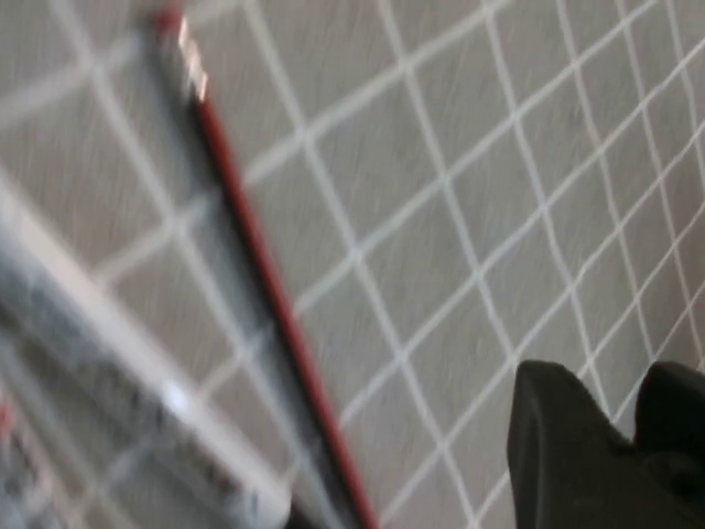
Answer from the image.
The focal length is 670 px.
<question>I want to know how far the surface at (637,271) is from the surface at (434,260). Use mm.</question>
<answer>155</answer>
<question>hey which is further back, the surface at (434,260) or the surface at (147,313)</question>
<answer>surface at (434,260)</answer>
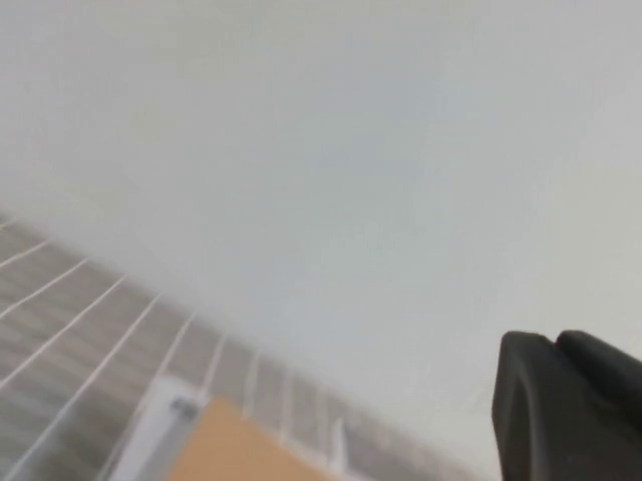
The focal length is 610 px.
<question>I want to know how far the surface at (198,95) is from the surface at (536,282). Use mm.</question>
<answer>467</answer>
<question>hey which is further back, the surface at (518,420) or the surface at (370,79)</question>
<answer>surface at (370,79)</answer>
